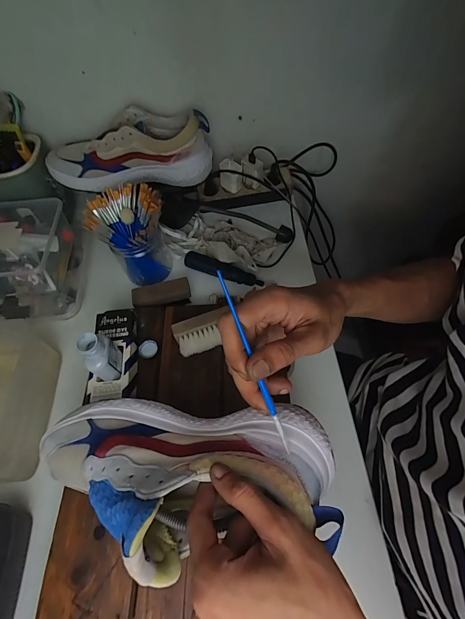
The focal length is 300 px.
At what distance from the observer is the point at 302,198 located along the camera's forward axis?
0.676 meters

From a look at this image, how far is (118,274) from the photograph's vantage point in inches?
24.30

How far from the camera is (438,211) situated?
3.031 ft

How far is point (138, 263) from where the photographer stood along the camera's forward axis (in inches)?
21.02

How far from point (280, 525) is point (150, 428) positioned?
0.156 metres

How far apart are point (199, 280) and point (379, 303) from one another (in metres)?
0.326

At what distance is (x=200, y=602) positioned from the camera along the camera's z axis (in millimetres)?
167

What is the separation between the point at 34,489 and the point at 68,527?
94mm

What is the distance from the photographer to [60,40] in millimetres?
497

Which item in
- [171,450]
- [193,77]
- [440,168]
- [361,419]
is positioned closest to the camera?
[171,450]

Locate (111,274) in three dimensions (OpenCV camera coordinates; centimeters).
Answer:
(-24.3, -7.1, 60.9)

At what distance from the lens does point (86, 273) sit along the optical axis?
578 mm

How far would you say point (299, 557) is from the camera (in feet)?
0.593

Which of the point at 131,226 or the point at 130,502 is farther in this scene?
the point at 131,226

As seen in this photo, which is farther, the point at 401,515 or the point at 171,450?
the point at 401,515

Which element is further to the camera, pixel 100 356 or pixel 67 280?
pixel 67 280

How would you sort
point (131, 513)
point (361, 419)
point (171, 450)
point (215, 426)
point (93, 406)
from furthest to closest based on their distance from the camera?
point (361, 419)
point (93, 406)
point (215, 426)
point (171, 450)
point (131, 513)

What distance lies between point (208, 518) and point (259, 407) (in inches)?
3.29

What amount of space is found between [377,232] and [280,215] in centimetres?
48.8

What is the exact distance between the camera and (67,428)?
319 millimetres

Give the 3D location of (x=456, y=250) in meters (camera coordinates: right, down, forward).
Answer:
(0.284, -0.074, 0.385)

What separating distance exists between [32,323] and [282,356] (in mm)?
448

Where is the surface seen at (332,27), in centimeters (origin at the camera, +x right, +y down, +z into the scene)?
(13.0, -37.1, 39.8)
